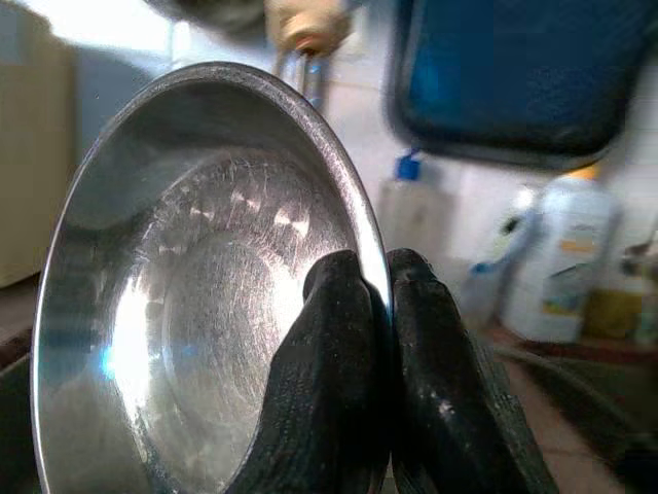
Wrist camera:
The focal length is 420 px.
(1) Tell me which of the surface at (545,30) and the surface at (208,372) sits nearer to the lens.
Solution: The surface at (208,372)
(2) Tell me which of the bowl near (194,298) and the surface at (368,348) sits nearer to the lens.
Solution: The surface at (368,348)
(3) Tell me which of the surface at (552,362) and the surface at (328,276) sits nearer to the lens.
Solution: The surface at (328,276)
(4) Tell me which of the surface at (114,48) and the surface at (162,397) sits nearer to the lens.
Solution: The surface at (162,397)
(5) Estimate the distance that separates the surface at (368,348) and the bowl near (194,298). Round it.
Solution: 12 cm
